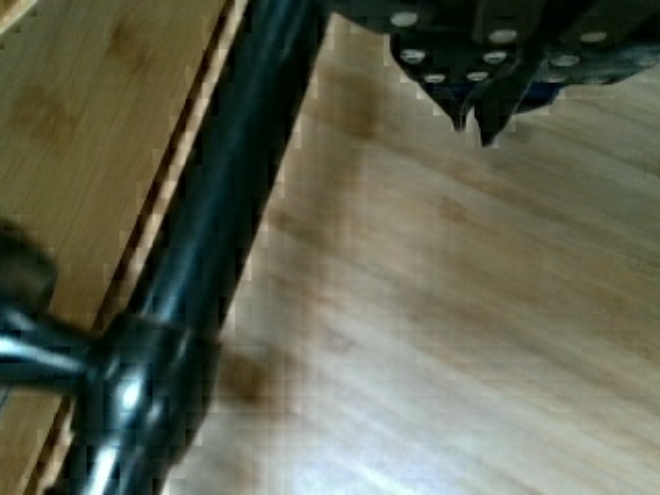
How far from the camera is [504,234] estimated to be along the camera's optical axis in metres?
0.21

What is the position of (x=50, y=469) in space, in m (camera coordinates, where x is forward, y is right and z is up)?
(0.206, -0.088, -0.070)

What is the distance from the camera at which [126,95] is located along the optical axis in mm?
197

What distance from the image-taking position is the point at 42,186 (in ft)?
0.56

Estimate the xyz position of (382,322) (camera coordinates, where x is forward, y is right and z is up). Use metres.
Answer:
(0.206, 0.017, -0.024)

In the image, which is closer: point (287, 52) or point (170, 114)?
point (287, 52)

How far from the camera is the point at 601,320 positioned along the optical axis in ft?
0.64

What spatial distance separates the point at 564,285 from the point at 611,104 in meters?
0.07

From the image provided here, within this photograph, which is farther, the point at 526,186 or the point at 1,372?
the point at 526,186

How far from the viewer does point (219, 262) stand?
0.15 meters

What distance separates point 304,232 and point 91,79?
0.08 metres

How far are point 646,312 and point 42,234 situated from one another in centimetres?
17.9

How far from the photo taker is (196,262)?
0.473 feet

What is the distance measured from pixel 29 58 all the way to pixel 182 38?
0.242ft

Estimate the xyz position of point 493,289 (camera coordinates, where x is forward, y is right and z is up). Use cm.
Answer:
(20.4, 5.3, -1.4)

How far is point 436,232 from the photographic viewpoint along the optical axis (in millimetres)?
212

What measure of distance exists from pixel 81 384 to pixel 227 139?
6.3cm

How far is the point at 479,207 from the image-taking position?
8.37 inches

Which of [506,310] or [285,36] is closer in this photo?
[285,36]

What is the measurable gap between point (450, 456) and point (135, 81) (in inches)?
5.93

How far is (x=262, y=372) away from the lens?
20.8 centimetres
